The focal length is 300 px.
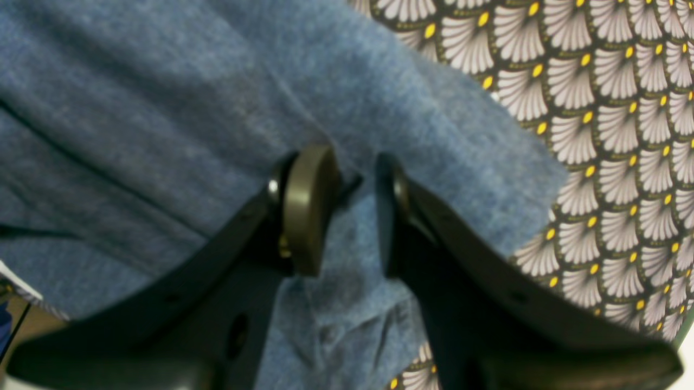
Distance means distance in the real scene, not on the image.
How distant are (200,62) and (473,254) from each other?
0.108 meters

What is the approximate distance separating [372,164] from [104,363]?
9.6 centimetres

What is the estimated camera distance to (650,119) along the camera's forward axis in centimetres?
16.1

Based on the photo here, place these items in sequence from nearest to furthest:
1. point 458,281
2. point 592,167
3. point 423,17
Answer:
point 458,281 → point 423,17 → point 592,167

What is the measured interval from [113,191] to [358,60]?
0.347ft

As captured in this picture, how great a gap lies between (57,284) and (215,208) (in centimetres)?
7.6

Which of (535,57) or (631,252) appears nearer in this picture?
(535,57)

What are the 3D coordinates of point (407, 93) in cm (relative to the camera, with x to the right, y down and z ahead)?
(2.1, -3.6, 10.3)

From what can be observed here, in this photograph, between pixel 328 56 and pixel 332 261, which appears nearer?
pixel 328 56

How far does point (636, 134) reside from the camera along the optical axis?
161 millimetres

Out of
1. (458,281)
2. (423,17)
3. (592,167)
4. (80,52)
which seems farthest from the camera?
(592,167)

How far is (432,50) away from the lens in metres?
0.136

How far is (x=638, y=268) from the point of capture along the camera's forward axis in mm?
176

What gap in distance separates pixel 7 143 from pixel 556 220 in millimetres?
246

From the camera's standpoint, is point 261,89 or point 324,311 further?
point 324,311

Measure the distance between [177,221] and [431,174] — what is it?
101 mm

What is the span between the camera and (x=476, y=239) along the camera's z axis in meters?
0.073

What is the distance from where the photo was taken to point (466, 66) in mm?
140

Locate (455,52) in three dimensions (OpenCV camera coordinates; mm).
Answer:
(50, -66, 138)

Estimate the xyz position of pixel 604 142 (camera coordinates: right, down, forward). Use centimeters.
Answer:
(13.8, -2.9, 15.9)

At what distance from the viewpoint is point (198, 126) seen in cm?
11.3

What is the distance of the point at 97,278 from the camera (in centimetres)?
12.6

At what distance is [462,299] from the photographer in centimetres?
6.5
